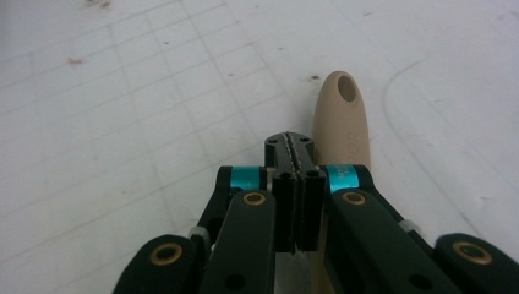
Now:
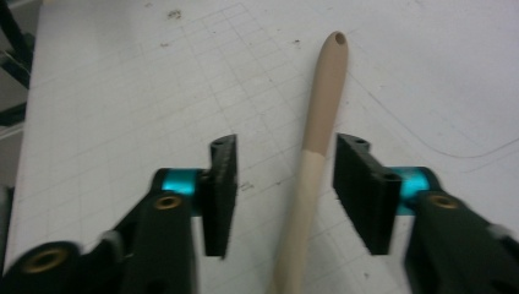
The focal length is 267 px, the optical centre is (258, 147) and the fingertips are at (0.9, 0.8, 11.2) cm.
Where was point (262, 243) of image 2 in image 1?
out of view
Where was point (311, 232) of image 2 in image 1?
out of view
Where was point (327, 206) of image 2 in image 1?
out of view
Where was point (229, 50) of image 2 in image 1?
[192, 86]
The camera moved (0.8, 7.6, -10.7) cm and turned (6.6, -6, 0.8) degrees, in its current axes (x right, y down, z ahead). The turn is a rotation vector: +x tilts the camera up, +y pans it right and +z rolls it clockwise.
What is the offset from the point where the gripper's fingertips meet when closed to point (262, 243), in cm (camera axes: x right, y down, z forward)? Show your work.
In image 1: out of view, so can't triangulate
Depth by eye ≈ 15.0 cm
Right of the camera = (x − centre x) × depth / focal length = (262 − 258) × 15.0 / 267 = 0.2 cm
Down from the camera = (y − centre y) × depth / focal length = (243 − 147) × 15.0 / 267 = 5.4 cm
Offset = (right, down, depth) − fingertips = (0.2, 5.4, 15.0) − (0.9, 0.8, 11.2) = (-0.7, 4.6, 3.8) cm
Would the fingertips close on that exact spot? no
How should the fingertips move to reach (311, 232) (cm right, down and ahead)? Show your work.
In image 1: out of view, so can't triangulate
Depth by eye ≈ 14.9 cm
Right of the camera = (x − centre x) × depth / focal length = (311 − 258) × 14.9 / 267 = 3.0 cm
Down from the camera = (y − centre y) × depth / focal length = (232 − 147) × 14.9 / 267 = 4.7 cm
Offset = (right, down, depth) − fingertips = (3.0, 4.7, 14.9) − (0.9, 0.8, 11.2) = (2.1, 3.9, 3.7) cm
Would the fingertips close on that exact spot? no
